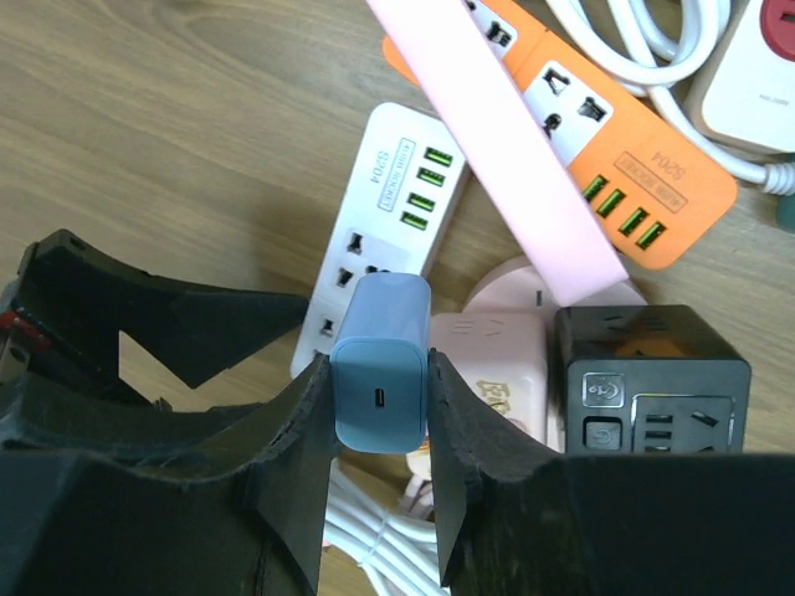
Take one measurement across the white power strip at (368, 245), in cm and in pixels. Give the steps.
True span ≈ 4.9 cm
Endpoints: (332, 234), (428, 264)
Apparent span = sqrt((428 - 332)^2 + (264 - 234)^2) = 101 px
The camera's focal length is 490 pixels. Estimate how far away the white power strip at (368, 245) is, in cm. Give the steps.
Distance from the camera = focal length * true span / apparent span = 490 * 4.9 / 101 = 23.8 cm
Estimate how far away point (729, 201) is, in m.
0.194
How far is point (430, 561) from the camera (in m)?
0.267
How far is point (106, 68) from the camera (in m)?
0.280
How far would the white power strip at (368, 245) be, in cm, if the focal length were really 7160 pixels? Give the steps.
Distance from the camera = focal length * true span / apparent span = 7160 * 4.9 / 101 = 347.4 cm
